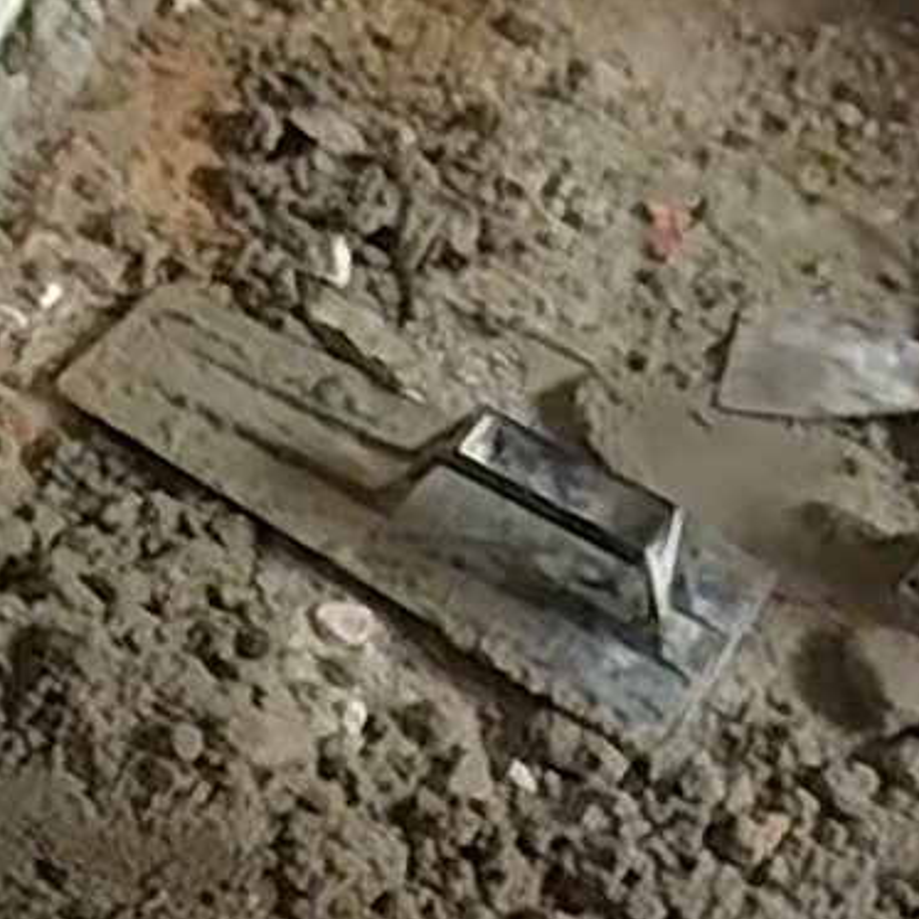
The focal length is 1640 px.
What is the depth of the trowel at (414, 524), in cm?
66.3
